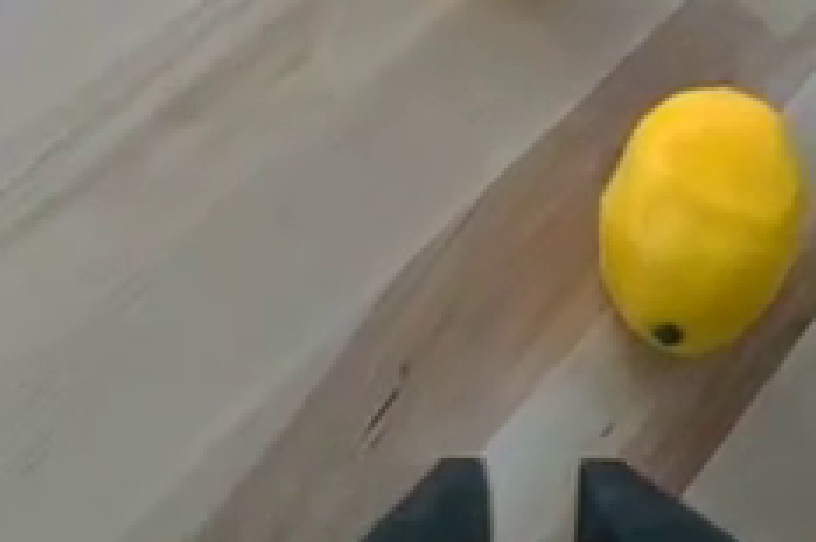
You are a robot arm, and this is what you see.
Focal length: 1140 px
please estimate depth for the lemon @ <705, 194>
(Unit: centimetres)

26

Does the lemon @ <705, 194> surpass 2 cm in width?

Yes

